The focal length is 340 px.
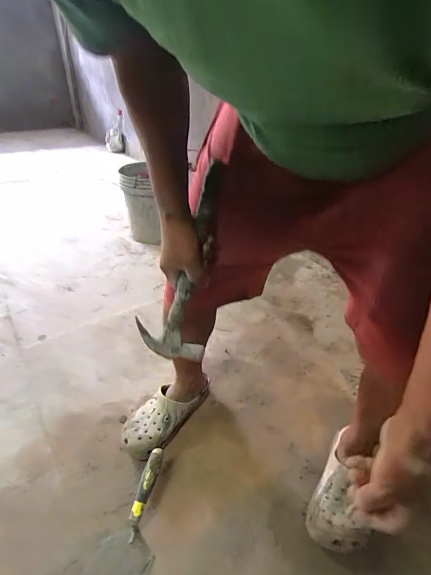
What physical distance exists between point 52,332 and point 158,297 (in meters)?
0.426

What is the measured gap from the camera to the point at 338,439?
2.820ft

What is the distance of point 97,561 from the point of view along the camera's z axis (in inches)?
26.68

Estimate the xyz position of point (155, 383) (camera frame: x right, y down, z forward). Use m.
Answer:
(-0.183, 0.293, 1.049)

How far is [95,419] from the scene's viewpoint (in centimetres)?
95.0

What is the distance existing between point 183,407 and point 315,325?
699 mm

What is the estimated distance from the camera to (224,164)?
57.0 centimetres

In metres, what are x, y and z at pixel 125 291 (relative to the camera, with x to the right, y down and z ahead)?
(-0.393, 0.016, 1.495)

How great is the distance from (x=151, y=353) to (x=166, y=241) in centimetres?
69.2

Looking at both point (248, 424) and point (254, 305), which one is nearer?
point (248, 424)

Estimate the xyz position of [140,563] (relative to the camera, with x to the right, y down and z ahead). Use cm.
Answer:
(-14.8, 54.2, 67.5)

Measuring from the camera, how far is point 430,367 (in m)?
0.362

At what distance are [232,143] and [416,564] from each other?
34.41 inches

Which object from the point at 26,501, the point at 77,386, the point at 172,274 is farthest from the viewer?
the point at 77,386

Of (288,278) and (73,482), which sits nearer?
(73,482)

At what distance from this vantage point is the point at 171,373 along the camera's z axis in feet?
3.498

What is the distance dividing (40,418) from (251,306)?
31.36 inches

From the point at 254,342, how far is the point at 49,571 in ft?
2.555

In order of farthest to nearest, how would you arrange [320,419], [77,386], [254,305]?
[254,305] → [77,386] → [320,419]

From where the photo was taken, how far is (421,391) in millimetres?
369

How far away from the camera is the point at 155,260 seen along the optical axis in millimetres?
1728

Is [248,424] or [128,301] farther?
[128,301]

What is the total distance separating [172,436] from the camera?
2.908 feet
